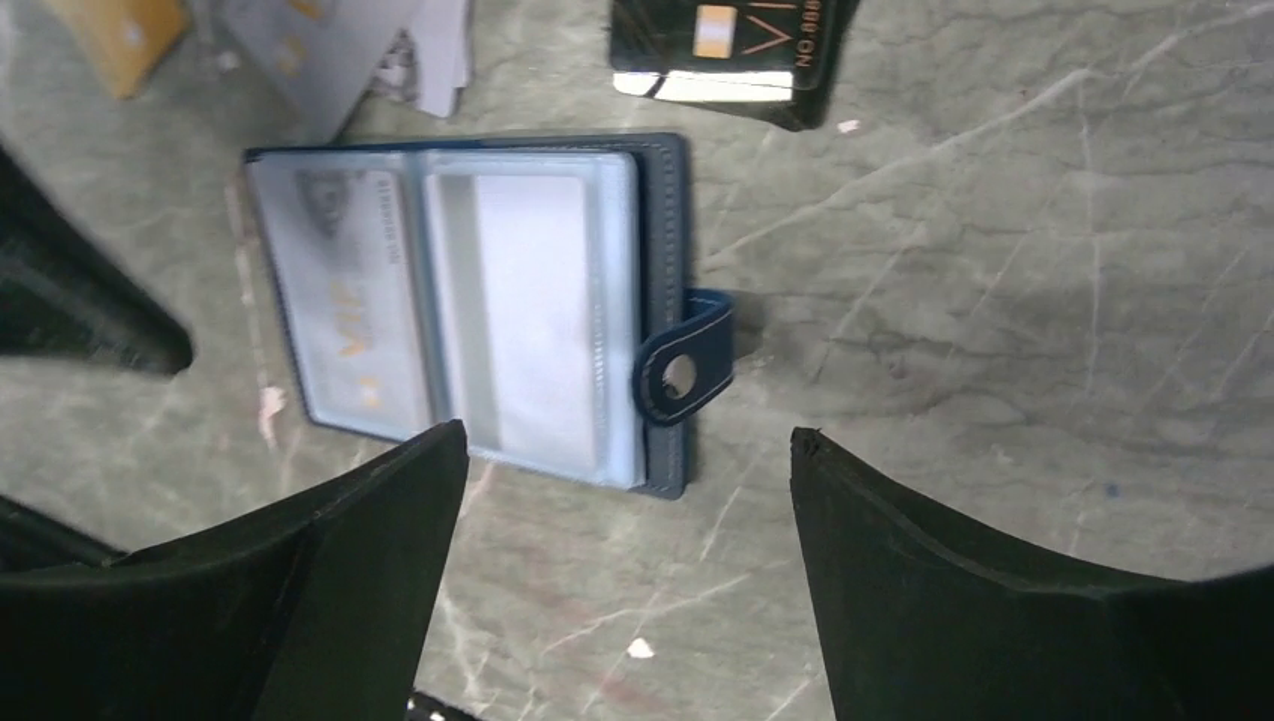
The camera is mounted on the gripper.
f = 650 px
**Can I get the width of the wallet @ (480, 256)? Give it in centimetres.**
Maybe 10 cm.

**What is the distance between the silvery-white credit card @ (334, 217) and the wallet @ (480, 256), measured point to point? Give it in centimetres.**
approx 6 cm

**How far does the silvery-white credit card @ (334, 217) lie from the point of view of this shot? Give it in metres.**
0.21 m or so.

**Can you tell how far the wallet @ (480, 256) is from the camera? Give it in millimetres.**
Depth: 189 mm.

